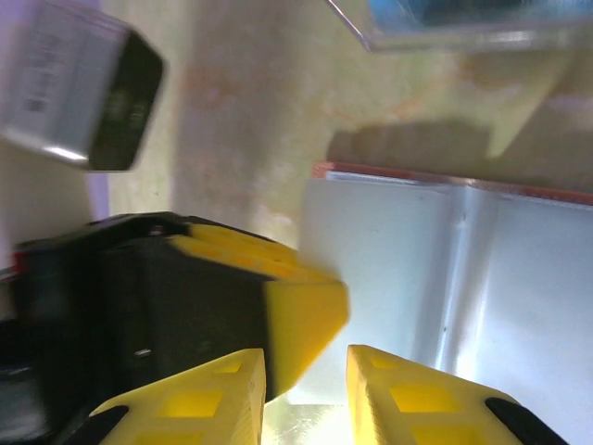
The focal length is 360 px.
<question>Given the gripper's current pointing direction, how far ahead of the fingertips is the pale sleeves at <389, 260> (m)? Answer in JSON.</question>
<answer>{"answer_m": 0.046}</answer>
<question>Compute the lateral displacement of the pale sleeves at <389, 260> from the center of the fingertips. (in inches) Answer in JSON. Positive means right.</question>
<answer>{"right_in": 1.2}</answer>
